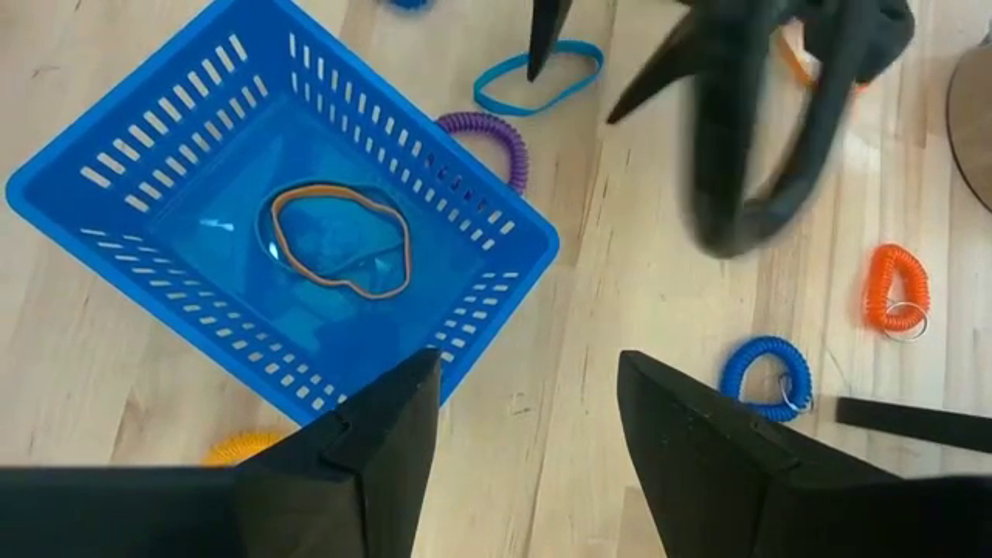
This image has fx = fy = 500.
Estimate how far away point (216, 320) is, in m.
0.185
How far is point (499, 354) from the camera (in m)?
0.246
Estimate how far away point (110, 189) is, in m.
0.186
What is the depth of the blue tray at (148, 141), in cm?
17.0
